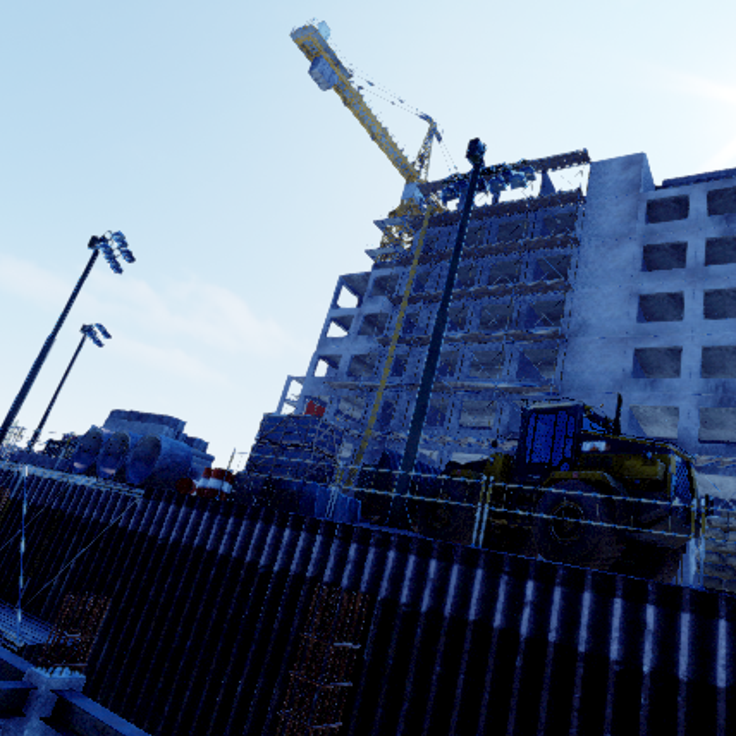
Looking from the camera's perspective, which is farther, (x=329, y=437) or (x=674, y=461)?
(x=329, y=437)

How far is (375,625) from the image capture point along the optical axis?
10.9 meters

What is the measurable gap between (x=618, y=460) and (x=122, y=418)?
22.7m

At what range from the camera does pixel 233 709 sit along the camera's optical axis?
1213 cm

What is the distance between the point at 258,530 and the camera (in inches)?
544

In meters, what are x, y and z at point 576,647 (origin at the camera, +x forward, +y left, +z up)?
(8.65, -3.40, -4.51)

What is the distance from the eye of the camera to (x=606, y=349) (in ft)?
115

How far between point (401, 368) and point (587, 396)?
59.8 ft

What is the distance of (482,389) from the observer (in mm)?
38922

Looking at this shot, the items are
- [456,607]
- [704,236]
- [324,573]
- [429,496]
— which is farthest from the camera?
[704,236]

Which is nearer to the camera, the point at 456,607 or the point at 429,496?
the point at 456,607

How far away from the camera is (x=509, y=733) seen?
8750 mm

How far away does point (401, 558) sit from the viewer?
37.1ft

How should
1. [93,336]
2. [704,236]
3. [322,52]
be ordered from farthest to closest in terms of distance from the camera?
[322,52], [93,336], [704,236]

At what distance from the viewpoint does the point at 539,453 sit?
35.1 meters

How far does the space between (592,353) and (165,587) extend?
97.7ft

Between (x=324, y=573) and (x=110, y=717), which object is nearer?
(x=110, y=717)

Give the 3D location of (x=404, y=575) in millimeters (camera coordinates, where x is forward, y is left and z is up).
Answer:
(11053, -793, -4112)

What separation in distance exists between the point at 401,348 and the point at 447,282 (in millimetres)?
31544

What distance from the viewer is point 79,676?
9266 mm

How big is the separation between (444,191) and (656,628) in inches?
511

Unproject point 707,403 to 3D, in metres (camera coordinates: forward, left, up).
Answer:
(30.11, -19.98, -2.07)

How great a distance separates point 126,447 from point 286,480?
675cm
